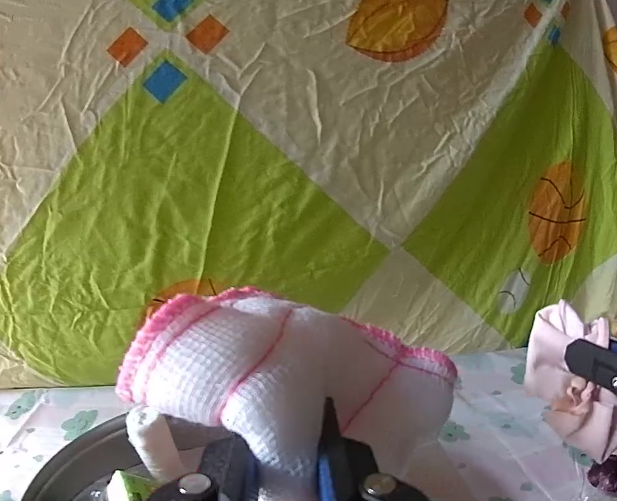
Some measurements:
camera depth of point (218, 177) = 410 mm
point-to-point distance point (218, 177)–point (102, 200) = 133 mm
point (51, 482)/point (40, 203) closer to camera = point (51, 482)
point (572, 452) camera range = 296 mm
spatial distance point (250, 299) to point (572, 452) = 389 mm
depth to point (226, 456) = 82 mm
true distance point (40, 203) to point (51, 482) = 306 mm
